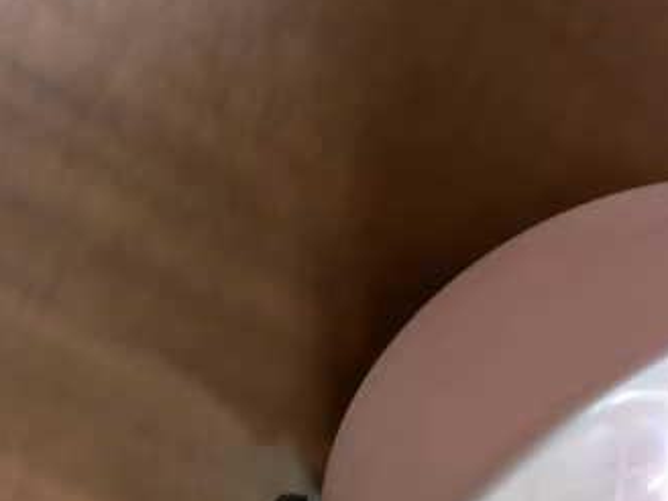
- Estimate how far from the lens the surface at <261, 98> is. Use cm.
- 8.5 centimeters.
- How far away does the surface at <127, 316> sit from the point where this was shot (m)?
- 0.094 meters.
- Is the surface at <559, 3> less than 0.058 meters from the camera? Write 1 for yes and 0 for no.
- 0
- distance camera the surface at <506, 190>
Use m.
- 0.092 meters.
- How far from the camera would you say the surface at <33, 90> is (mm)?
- 83 millimeters.
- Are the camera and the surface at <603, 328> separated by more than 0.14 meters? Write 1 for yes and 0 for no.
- 0
